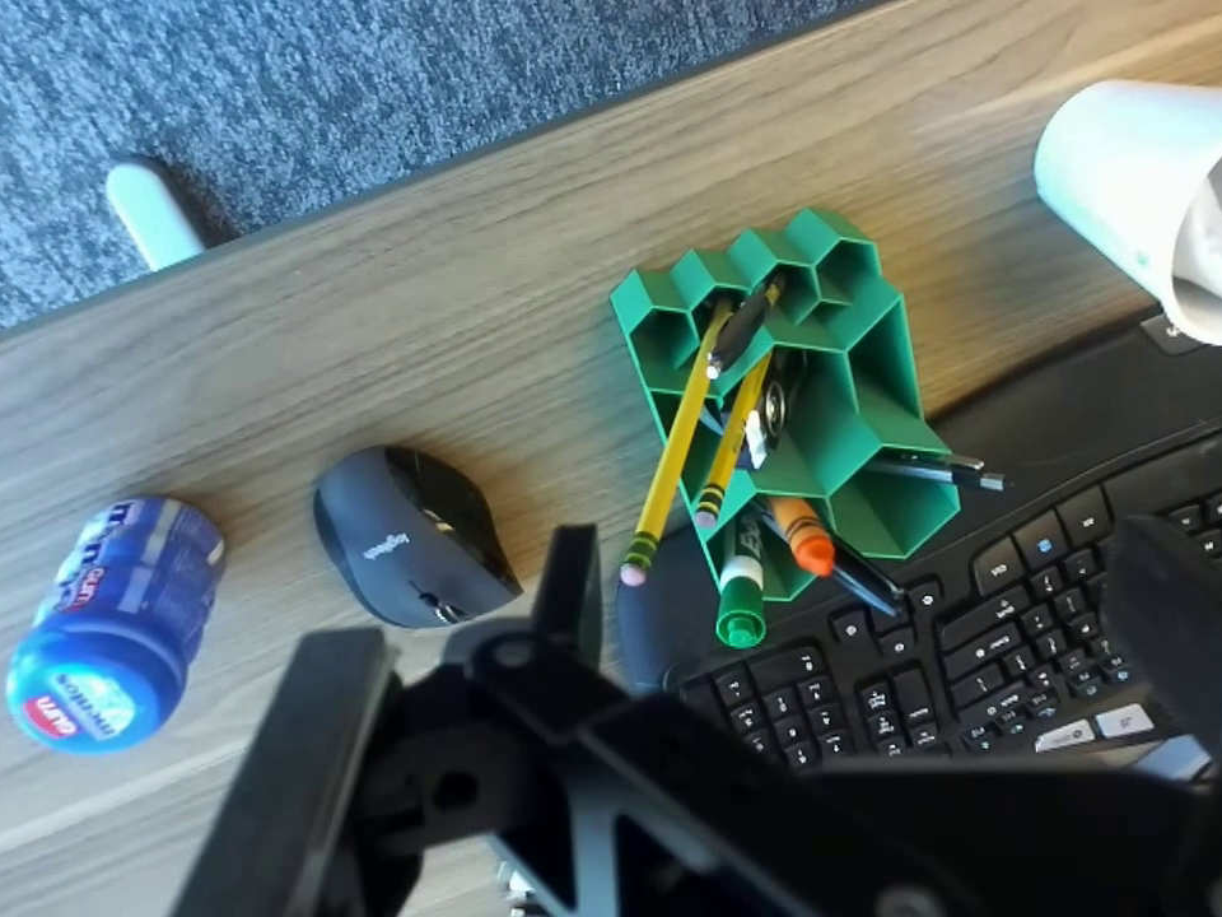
The real-world width of the blue gum tub located at column 116, row 611 is close to 6 cm.
The span of the blue gum tub located at column 116, row 611 along its longest direction is 11 cm.
In this image, the depth of the green-capped marker located at column 742, row 599 is roughly 35 cm.
Measured point to point, the blue gum tub located at column 116, row 611 and the green-capped marker located at column 742, row 599 are 23 cm apart.
